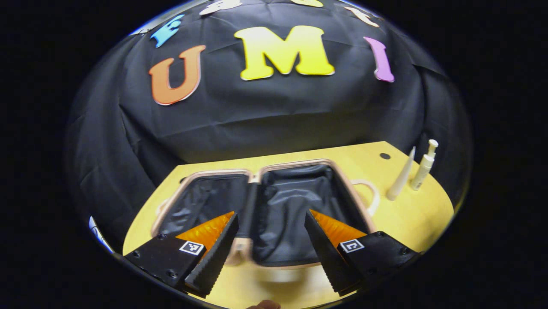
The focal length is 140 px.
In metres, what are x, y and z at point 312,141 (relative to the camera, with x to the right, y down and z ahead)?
(0.153, -0.064, 0.517)

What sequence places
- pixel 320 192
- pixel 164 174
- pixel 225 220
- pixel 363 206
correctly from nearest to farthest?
pixel 225 220 → pixel 363 206 → pixel 320 192 → pixel 164 174

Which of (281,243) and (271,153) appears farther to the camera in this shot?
(271,153)

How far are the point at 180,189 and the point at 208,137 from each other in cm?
26.7

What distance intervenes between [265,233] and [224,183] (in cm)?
19.7

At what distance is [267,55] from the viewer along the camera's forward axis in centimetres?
34.6

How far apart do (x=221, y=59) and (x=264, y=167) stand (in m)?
0.463

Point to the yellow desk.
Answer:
(402, 219)

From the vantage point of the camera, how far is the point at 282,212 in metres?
0.285

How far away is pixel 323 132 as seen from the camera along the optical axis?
0.497 meters

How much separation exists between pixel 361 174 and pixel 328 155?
0.163m

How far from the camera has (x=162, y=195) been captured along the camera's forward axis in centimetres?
34.6

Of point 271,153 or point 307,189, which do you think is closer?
point 307,189

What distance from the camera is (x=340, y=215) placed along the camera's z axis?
0.805 feet

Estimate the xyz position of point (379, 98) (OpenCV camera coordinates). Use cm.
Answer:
(46.6, -28.7, 40.6)

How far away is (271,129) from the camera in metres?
0.488

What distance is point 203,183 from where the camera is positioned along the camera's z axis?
36.9 centimetres

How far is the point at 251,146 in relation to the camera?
1.712 feet
